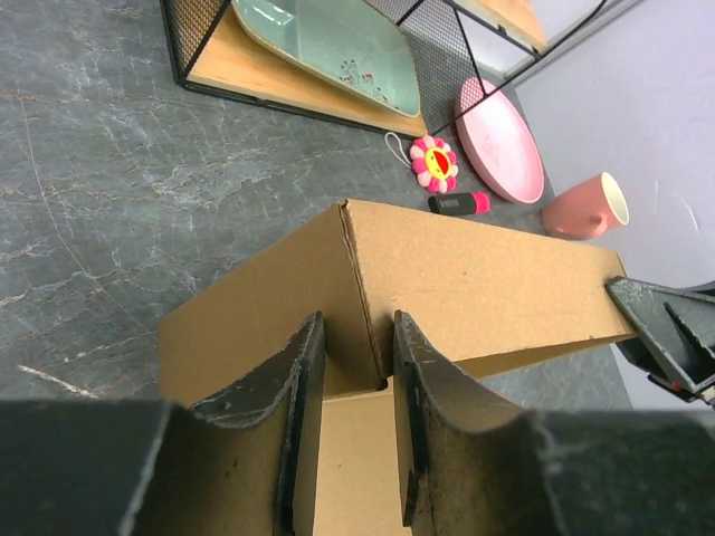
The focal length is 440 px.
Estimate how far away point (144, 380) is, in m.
0.250
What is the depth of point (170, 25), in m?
0.331
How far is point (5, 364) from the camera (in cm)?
21.2
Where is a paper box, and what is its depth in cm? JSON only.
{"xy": [503, 298], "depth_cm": 19.4}
